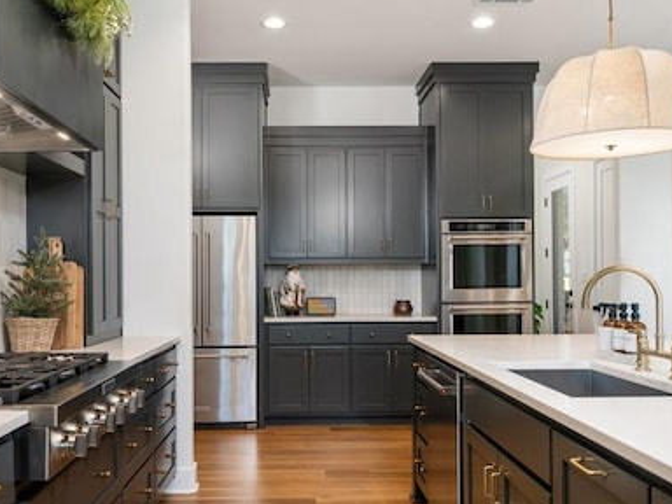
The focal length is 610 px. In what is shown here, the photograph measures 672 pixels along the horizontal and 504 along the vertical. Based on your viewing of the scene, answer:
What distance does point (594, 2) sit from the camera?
4.13m

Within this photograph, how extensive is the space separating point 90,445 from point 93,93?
143 cm

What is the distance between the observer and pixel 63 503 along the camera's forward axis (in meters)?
1.66

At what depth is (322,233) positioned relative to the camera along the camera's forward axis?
5364 mm

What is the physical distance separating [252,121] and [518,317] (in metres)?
2.73

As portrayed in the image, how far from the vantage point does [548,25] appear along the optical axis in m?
4.47

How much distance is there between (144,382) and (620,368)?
6.13 ft

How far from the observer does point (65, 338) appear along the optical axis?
2800mm

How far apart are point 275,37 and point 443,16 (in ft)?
3.93

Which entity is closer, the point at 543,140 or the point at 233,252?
the point at 543,140

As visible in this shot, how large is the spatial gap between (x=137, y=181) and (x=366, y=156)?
8.02ft

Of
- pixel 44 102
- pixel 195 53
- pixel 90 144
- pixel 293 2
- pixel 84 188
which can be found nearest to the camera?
pixel 44 102

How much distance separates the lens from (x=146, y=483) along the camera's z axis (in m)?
2.64

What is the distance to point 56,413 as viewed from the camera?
4.89 ft

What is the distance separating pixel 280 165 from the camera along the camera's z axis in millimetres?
5330

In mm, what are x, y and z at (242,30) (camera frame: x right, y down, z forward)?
(-670, -1564, 4360)

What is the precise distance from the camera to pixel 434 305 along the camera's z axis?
5223mm

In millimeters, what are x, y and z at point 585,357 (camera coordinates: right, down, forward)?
(952, 409, 2394)

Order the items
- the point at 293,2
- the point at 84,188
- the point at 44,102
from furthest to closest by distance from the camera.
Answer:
1. the point at 293,2
2. the point at 84,188
3. the point at 44,102

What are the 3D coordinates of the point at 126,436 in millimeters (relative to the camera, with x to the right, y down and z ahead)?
(-813, 717, 2301)

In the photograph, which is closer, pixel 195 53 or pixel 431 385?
pixel 431 385

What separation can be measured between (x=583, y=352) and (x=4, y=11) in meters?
2.40

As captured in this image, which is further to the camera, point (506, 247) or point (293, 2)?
point (506, 247)
